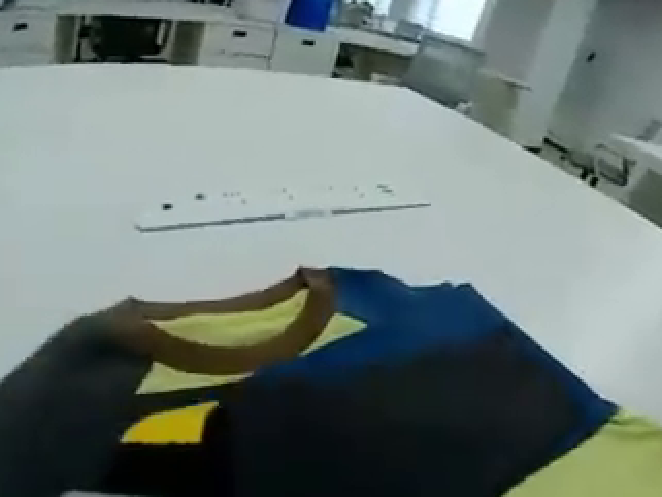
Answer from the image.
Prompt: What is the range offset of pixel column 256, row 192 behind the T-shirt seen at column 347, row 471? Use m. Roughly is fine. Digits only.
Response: 0.23

